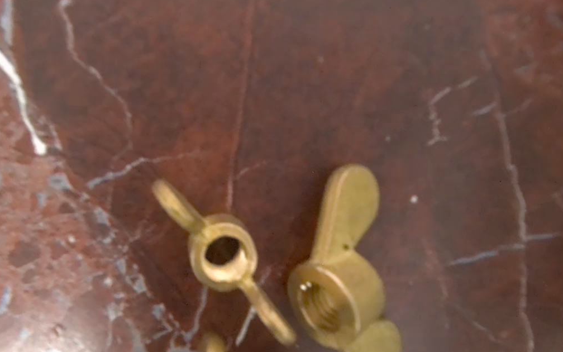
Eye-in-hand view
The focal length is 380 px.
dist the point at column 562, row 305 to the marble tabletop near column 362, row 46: 8 cm
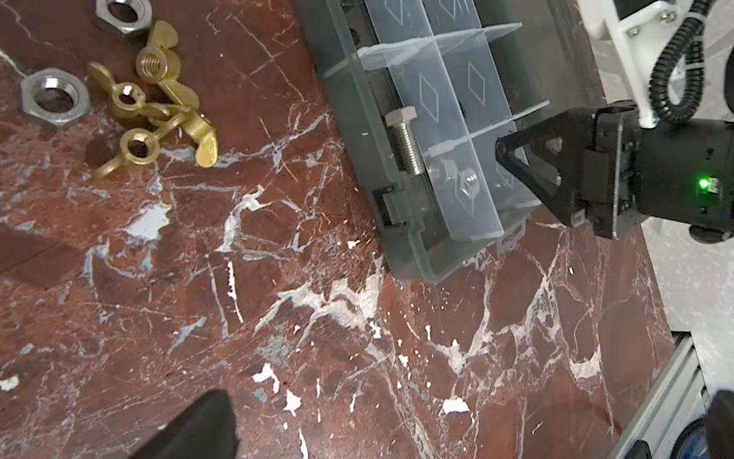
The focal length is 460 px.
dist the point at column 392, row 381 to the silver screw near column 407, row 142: 16 cm
